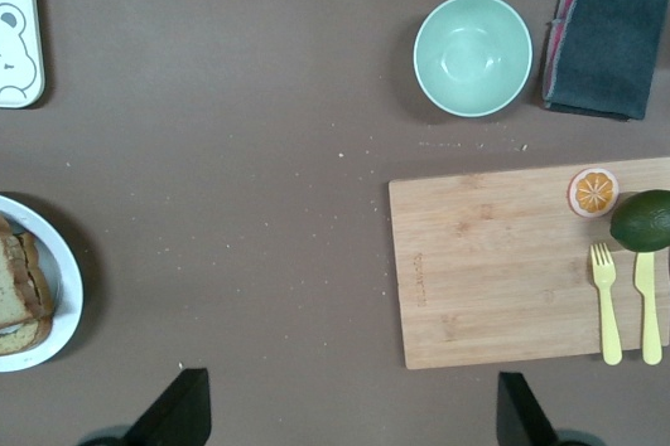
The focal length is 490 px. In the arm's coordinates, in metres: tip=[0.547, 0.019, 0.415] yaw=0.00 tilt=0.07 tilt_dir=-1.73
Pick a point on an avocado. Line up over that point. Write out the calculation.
Avocado: at (651, 221)
Spot straight below the gripper: (381, 192)
Gap right in the picture ≈ 0.282 m
Gap up in the picture ≈ -0.023 m
Picture right, in the arm's axes = (cos(yaw), sin(yaw)) = (cos(0.00), sin(0.00)) = (1.000, 0.000)
Picture up, in the arm's axes = (-sin(yaw), cos(yaw)) = (0.000, 1.000)
Move = gap right * picture right + gap up * picture up = 0.282 * (1.000, 0.000) + (-0.023) * (0.000, 1.000) = (0.282, -0.023) m
New position = tip + move = (0.547, 0.019) + (0.282, -0.023) = (0.829, -0.004) m
Distance to move = sqrt(0.282^2 + (-0.023)^2) = 0.283 m
Lined up before moving (within 0.02 m)? 0.283 >= 0.02, so no
